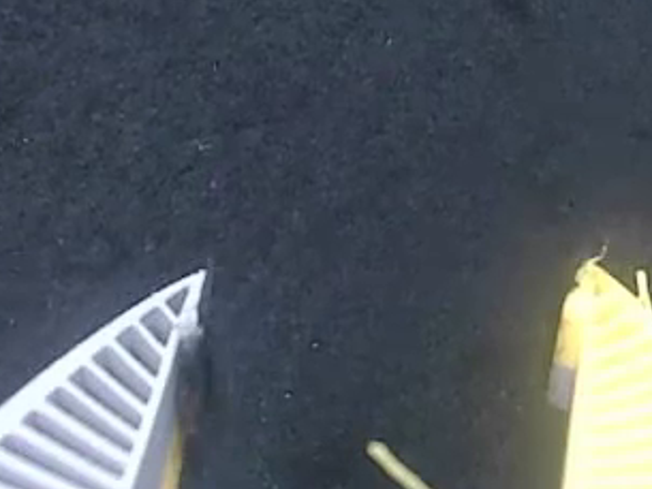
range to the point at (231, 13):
24.4 cm
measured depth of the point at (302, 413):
21.1 cm
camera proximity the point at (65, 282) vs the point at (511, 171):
the point at (65, 282)
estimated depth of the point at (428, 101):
25.3 cm
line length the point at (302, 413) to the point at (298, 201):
5.0 cm
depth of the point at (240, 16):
24.4 cm
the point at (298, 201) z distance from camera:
22.9 cm
